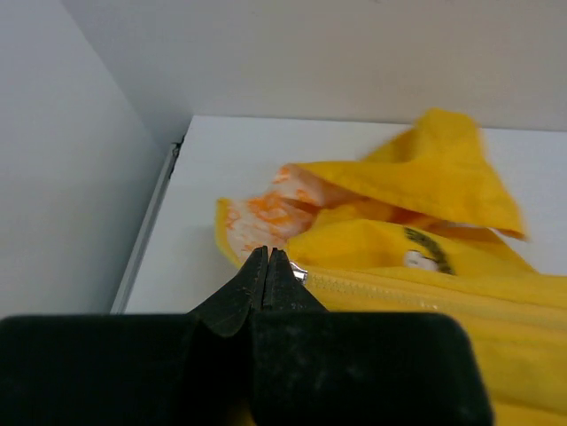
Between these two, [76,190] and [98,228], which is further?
[98,228]

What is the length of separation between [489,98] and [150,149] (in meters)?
0.543

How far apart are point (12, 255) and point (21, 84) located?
0.185 m

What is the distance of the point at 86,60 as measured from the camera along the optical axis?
18.09 inches

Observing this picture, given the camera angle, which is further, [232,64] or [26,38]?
[232,64]

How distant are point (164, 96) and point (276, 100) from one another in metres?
0.182

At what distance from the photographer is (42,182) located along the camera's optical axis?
407mm

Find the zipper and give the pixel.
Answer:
(399,288)

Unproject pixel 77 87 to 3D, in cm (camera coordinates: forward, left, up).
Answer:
(44.8, 27.3, 16.4)

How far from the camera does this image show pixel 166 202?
506 mm

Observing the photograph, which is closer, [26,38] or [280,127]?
[26,38]

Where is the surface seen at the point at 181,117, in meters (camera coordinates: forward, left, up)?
(0.593, 0.181, 0.164)

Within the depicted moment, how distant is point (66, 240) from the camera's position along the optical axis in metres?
0.446

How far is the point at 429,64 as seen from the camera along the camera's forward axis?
42.8cm

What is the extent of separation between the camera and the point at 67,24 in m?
0.424

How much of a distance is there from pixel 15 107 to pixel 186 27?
21.4 centimetres

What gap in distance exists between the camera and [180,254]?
0.466 m

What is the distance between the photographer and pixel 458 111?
0.487m
